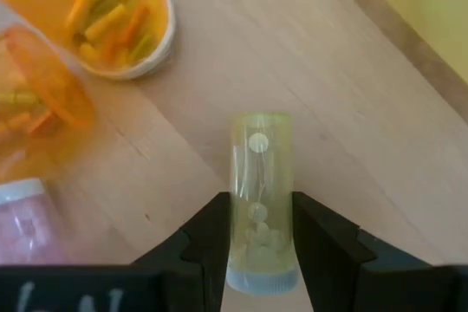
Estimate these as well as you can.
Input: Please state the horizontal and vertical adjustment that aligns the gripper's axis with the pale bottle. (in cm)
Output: 0.3 cm to the left, 0.4 cm up.
